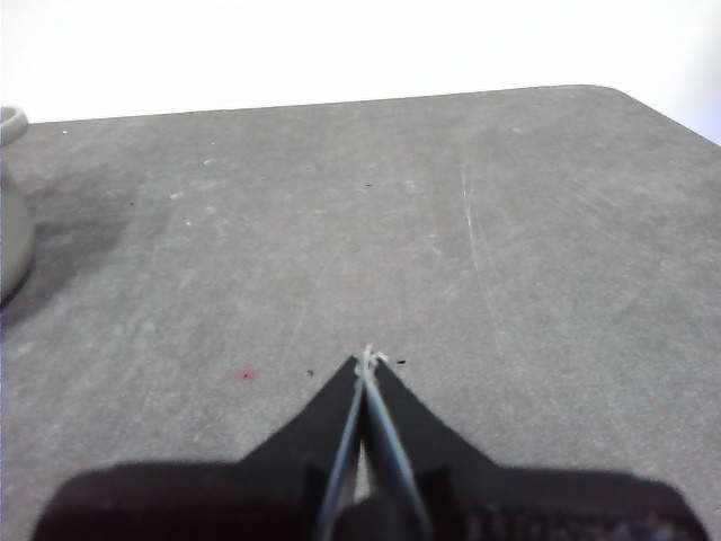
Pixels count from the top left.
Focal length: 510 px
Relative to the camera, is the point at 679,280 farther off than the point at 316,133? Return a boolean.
False
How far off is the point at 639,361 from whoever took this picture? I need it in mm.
287 millimeters
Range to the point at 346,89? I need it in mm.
705 millimeters
